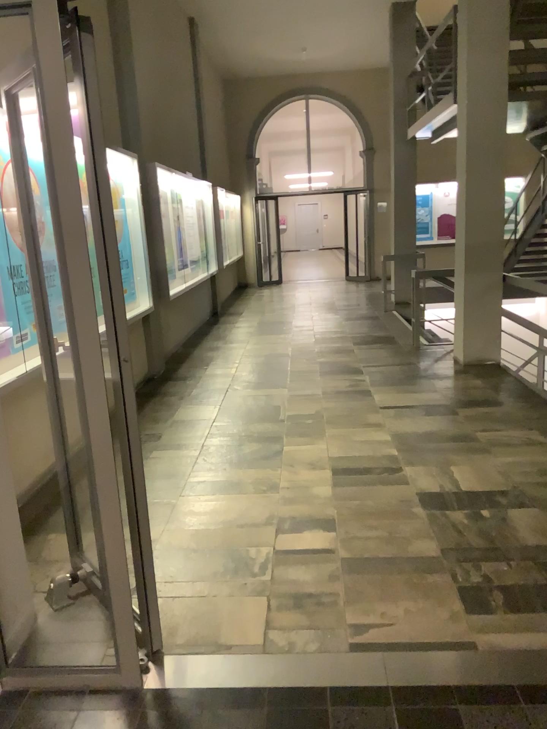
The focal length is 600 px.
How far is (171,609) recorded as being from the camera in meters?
2.41

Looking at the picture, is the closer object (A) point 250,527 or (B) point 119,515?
(B) point 119,515

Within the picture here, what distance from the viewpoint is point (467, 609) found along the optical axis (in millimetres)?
2307

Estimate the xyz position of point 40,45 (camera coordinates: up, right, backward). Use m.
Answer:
(0.83, -0.62, -1.61)

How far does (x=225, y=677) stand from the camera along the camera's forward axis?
2012 millimetres

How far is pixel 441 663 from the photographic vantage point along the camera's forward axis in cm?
204

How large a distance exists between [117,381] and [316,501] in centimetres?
170

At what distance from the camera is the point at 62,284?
1.76m

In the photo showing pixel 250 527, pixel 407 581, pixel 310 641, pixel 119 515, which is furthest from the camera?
pixel 250 527

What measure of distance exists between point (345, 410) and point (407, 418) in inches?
20.2

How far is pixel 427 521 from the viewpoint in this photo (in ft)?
9.84

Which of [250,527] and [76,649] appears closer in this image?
[76,649]

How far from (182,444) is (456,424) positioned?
1.98 metres

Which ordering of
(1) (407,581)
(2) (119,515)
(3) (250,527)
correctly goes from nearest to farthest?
(2) (119,515) < (1) (407,581) < (3) (250,527)

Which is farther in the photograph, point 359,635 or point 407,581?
point 407,581

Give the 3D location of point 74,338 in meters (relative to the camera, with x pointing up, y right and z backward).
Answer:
(0.05, -0.58, -1.76)

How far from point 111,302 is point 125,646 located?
46.3 inches

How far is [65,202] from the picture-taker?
1697 millimetres

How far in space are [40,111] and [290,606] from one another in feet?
6.39

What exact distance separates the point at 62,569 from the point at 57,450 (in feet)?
2.75

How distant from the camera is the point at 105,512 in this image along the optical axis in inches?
75.3

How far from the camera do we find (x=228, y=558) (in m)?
2.78

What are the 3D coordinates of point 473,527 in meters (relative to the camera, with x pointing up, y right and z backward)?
(-0.82, 0.97, -2.92)
